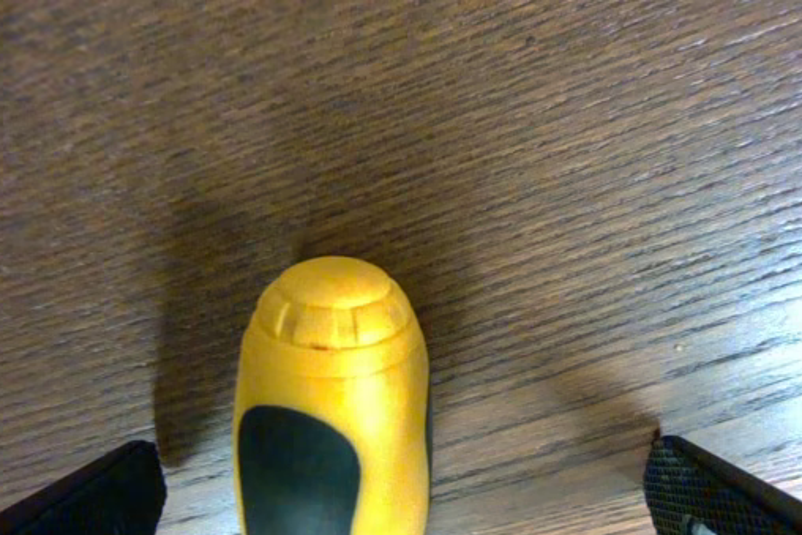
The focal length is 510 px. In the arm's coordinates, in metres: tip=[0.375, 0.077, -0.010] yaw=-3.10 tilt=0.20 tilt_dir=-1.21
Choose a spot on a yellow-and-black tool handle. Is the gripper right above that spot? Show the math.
Yellow-and-black tool handle: pixel (332, 425)
Spot straight below the gripper: (403, 466)
Offset right in the image: about -0.007 m
Offset up in the image: about 0.023 m
Image right, in the arm's axes = (cos(yaw), sin(yaw)) = (cos(-3.10), sin(-3.10)) = (-0.999, -0.042)
Image up, in the arm's axes = (-sin(yaw), cos(yaw)) = (0.042, -0.999)
Move = offset right * image right + offset up * image up = -0.007 * (-0.999, -0.042) + 0.023 * (0.042, -0.999) = (0.008, -0.023) m
Goal = tip + move = (0.375, 0.077) + (0.008, -0.023) = (0.383, 0.054) m
Length of the move = sqrt(0.008^2 + (-0.023)^2) = 0.024 m
Lined up (within 0.02 m)? 0.024 >= 0.02, so no
